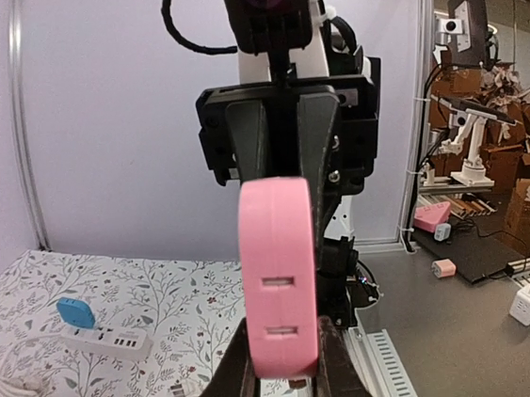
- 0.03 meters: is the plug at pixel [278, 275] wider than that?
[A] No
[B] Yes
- [A]
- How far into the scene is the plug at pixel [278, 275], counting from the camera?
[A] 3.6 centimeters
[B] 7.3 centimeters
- [B]
